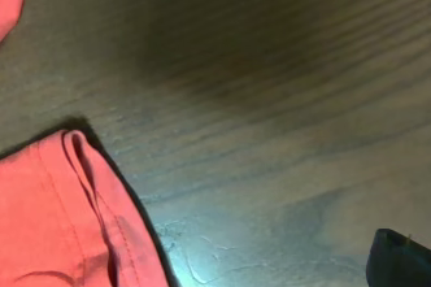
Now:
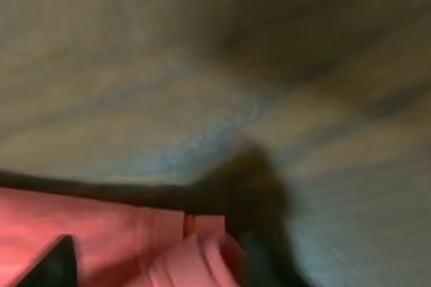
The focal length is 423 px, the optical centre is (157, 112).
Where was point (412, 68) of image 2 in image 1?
out of view
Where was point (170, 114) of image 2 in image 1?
out of view
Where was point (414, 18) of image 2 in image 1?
out of view
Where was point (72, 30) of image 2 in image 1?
out of view
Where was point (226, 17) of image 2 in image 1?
out of view
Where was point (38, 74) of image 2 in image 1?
out of view
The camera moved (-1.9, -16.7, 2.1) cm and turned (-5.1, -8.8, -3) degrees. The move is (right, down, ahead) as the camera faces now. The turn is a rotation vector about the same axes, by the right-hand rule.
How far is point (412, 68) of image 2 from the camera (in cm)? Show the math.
Match in image 1: out of view, so can't triangulate
Estimated depth ≈ 14.9 cm
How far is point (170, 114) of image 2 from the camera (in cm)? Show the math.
Match in image 1: out of view, so can't triangulate
Estimated depth ≈ 17.5 cm
